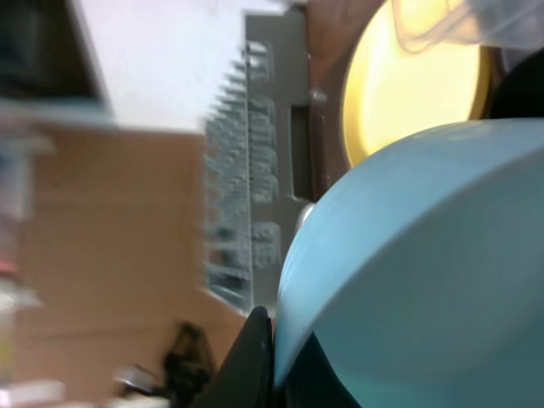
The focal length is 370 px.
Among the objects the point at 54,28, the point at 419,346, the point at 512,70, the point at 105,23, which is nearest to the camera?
the point at 419,346

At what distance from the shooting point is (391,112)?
0.36 meters

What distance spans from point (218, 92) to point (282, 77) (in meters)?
0.37

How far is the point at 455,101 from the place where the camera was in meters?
0.28

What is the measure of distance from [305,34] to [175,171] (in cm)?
70.2

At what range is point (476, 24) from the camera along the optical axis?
251 mm

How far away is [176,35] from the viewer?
667mm

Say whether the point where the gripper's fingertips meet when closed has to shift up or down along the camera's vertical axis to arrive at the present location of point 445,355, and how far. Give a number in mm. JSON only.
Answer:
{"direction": "down", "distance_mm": 21}

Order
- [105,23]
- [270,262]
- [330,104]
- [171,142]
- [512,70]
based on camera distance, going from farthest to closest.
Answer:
1. [171,142]
2. [105,23]
3. [270,262]
4. [330,104]
5. [512,70]

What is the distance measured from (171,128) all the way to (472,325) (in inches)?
44.00

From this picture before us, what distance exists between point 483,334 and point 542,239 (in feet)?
0.13

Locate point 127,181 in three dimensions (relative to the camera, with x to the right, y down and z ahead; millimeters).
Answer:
(-435, -67, 1107)

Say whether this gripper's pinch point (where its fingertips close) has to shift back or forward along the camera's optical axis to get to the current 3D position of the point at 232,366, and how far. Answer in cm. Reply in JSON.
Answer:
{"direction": "back", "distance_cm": 2.8}

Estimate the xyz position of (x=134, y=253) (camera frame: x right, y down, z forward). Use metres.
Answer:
(-0.407, 0.146, 1.088)

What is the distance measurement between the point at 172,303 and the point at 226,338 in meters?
0.20

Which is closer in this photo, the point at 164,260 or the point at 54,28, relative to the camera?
the point at 54,28

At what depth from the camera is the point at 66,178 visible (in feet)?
3.43

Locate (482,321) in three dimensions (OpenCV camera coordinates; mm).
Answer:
(77, 43, 133)

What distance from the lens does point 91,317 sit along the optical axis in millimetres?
1023

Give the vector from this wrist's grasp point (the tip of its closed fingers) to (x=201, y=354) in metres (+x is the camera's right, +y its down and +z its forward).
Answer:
(-0.109, 0.198, 0.474)

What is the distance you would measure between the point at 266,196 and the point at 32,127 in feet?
2.79

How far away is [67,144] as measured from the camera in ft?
3.47

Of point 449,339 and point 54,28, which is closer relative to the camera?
point 449,339

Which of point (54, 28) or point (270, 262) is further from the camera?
point (54, 28)

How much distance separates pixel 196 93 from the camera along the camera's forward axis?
35.56 inches

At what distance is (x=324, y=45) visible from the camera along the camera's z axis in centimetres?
51.0

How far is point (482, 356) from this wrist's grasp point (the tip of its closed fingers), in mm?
88
